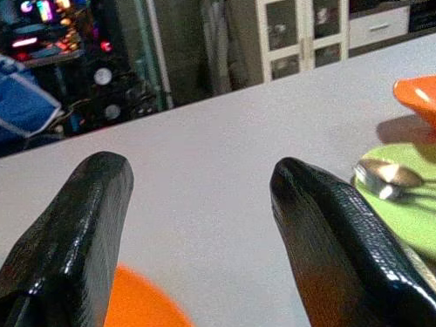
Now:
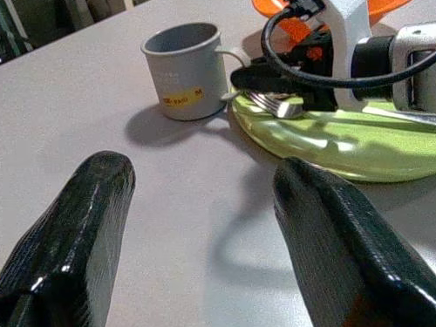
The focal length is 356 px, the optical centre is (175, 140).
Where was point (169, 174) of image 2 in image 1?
hidden
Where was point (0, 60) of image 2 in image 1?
[150, 110]
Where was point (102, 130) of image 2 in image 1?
[228, 183]
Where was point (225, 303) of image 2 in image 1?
out of view
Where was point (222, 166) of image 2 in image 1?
hidden
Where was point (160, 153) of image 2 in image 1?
hidden
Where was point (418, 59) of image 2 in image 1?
out of view
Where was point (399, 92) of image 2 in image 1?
out of view
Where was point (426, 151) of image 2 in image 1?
out of view
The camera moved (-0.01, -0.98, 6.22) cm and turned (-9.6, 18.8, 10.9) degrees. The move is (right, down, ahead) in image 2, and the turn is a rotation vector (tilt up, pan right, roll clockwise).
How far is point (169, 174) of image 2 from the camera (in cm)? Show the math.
Match in image 1: hidden, so can't triangulate
Estimated depth: about 31.0 cm
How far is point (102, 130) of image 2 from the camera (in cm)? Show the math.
Match in image 1: (228, 183)
Lens distortion: small
With the camera's turn undone = (228, 183) rotated by (9.6, -18.8, -10.9) degrees = (112, 123)
Disparity in x = 112 - 102 = 10 px
Pixels from centre = 112 - 175 = -63 px
Depth = (focal length * move right - pixels from centre * move ahead) / disparity = (356 * (-0.01) - (-63) * 6.22) / 10 = (-3.56 - (-391.86)) / 10 = 388.3 / 10 = 38.8 cm
